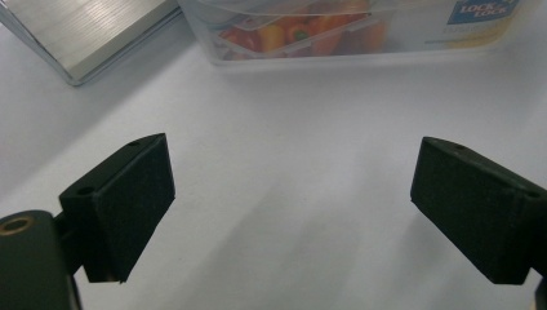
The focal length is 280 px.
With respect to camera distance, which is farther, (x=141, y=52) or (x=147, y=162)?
(x=141, y=52)

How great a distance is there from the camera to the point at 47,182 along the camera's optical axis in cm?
16.2

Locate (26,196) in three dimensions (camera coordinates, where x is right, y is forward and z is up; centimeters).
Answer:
(-14.3, 16.0, -2.4)

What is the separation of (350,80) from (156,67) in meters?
0.133

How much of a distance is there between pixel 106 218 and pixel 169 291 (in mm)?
72

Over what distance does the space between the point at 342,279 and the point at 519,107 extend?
0.123 m

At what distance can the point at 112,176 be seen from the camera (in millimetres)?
70

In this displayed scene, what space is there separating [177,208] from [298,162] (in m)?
0.066

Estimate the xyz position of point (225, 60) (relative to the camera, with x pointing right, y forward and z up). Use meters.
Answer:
(-0.031, 0.180, 0.061)

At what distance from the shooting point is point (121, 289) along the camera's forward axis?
4.93 inches

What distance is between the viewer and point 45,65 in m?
0.221

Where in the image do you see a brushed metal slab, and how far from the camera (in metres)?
(83, 32), 0.208 metres

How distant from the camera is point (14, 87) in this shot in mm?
213

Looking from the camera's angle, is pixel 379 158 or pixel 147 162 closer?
pixel 147 162

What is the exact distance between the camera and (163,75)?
0.191 meters

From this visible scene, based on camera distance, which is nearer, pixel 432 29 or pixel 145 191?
pixel 145 191

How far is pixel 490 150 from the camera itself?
0.130 metres

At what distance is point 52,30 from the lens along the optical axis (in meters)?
0.217
